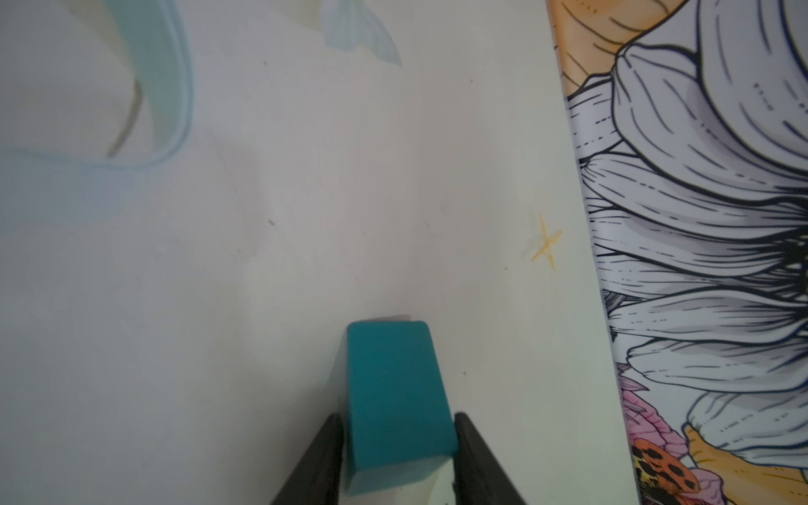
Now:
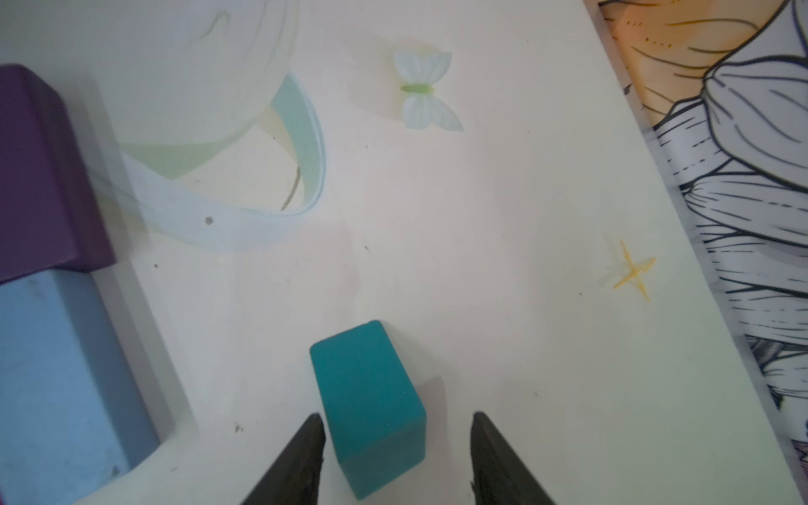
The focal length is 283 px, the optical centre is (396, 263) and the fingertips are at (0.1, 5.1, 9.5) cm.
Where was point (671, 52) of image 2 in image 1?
[595, 19]
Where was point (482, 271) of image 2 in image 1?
[416, 249]
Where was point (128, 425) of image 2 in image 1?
out of view
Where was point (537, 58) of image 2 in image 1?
out of view
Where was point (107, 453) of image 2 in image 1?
out of view
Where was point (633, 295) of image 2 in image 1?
[544, 266]
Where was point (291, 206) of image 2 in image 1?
[129, 151]
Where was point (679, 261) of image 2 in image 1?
[577, 232]
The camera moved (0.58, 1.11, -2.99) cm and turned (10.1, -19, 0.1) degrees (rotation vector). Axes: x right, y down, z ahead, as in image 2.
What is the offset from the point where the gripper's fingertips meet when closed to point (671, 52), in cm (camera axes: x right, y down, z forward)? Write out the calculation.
In image 1: (595, 19)
Lens distortion: small
With the camera's turn undone = (595, 19) rotated by (-10.1, 19, -0.1) degrees = (733, 31)
Disparity in x = 733 - 671 = 62 px
Pixels from centre = 733 - 396 = 337 px
Depth = (focal length · move right - pixels from centre · move ahead) / disparity = (283 · 0.58 - 337 · (-2.99)) / 62 = (164.14 - (-1007.63)) / 62 = 1171.77 / 62 = 18.9 cm
Right of the camera ≈ 18.4 cm
Down from the camera ≈ -13.2 cm
Offset = (right, down, depth) - fingertips = (18.4, -13.2, 18.9) - (0.1, 5.1, 9.5) = (18.3, -18.3, 9.4) cm
Between the fingers? no
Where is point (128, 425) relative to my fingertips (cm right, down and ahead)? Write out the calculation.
In image 1: out of view, so can't triangulate
Estimated depth ≈ 8.8 cm
Right of the camera ≈ -8.4 cm
Down from the camera ≈ 4.7 cm
Offset = (right, down, depth) - fingertips = (-8.4, 4.7, 8.8) - (0.1, 5.1, 9.5) = (-8.5, -0.4, -0.7) cm
Between the fingers? no
